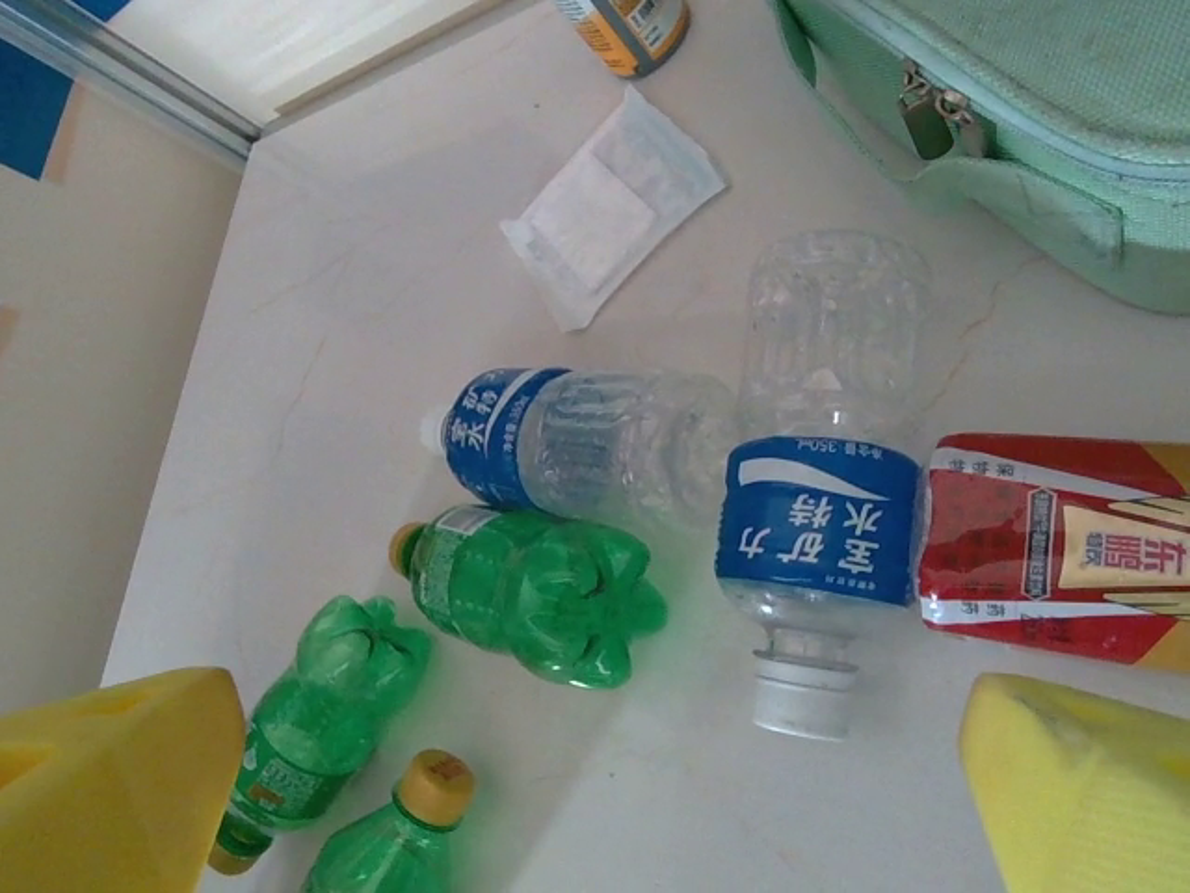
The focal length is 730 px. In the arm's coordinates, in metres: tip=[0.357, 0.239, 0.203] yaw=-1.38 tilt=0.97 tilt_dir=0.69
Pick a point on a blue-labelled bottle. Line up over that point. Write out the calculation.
Blue-labelled bottle: pixel (819, 505)
Spot straight below the gripper: (926, 711)
Error right in the picture ≈ -0.009 m
Error up in the picture ≈ 0.057 m
Picture right, in the arm's axes = (cos(yaw), sin(yaw)) = (cos(-1.38), sin(-1.38)) = (0.190, -0.982)
Picture up, in the arm's axes = (-sin(yaw), cos(yaw)) = (0.982, 0.190)
Move = error right · picture right + error up · picture up = -0.009 · (0.190, -0.982) + 0.057 · (0.982, 0.190) = (0.054, 0.020) m
Target = tip + move = (0.357, 0.239) + (0.054, 0.020) = (0.411, 0.259) m
Length of the move = √(0.054² + 0.020²) = 0.058 m
Already lined up (within 0.02 m)? 0.058 ≥ 0.02, so no
